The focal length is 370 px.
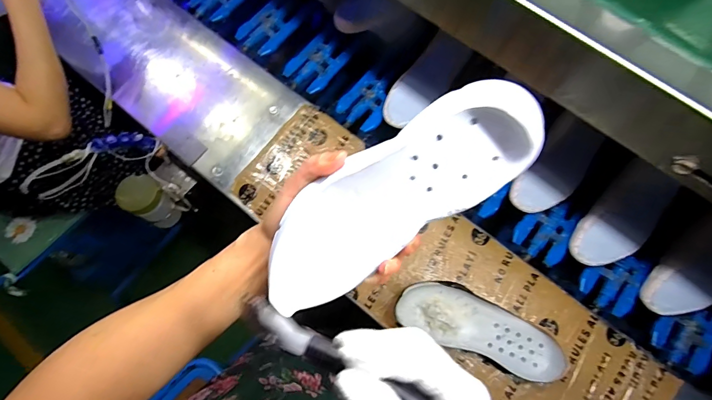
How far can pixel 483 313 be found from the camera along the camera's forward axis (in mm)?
590

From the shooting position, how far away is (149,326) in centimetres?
29.4

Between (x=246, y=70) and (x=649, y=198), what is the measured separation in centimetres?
74.6

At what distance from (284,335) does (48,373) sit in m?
0.191

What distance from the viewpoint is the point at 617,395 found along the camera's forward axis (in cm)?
56.3

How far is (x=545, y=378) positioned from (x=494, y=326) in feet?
0.321

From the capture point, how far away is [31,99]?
1.996 feet

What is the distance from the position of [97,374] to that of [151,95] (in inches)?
23.85

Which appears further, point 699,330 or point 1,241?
point 1,241

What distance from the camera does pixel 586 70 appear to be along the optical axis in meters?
0.622

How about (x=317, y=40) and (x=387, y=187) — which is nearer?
(x=387, y=187)

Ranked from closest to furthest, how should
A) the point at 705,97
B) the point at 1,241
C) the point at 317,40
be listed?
the point at 705,97
the point at 317,40
the point at 1,241

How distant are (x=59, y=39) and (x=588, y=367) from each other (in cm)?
120.0

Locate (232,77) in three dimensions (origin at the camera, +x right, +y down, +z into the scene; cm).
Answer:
(-24.2, -24.0, 72.5)

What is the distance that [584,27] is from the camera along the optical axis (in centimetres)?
36.3

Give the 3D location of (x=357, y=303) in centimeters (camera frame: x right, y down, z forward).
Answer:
(0.2, 16.9, 60.8)

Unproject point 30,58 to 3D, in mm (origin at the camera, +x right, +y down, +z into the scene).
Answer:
(-523, -228, 597)

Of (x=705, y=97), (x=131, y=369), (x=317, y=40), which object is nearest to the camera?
(x=131, y=369)

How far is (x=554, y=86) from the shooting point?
2.148 feet

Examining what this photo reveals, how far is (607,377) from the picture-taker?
0.572 metres

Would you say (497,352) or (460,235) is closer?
(497,352)

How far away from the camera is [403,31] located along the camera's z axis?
72.7cm

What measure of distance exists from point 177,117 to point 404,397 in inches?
26.06
